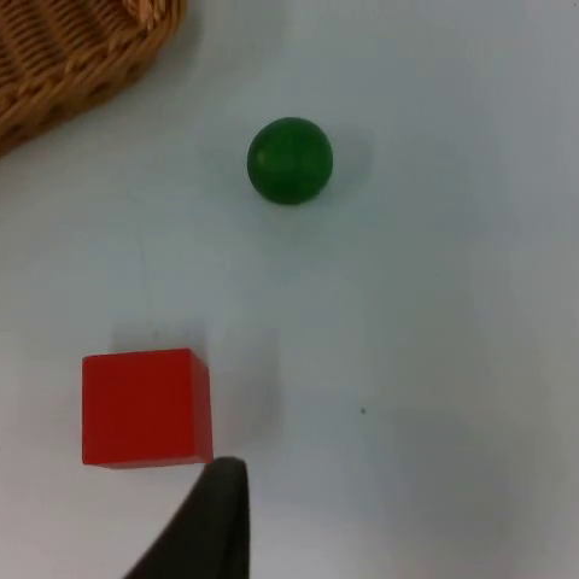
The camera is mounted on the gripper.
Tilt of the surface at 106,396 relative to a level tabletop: 2°
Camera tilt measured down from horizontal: 72°
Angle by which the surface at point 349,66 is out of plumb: 90°
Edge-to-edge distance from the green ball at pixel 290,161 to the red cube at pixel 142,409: 9.0 centimetres
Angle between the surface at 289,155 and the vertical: 77°
